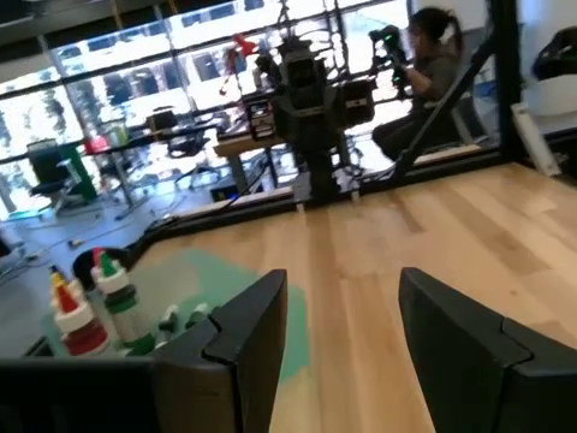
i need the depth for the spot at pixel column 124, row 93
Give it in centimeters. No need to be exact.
426 centimeters

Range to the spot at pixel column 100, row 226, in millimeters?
4066 millimeters

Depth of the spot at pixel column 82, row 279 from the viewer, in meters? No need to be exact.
0.68 meters

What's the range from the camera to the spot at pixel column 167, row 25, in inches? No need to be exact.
160 inches

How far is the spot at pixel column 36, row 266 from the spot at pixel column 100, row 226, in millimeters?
678 millimeters

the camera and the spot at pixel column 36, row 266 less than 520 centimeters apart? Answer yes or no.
yes

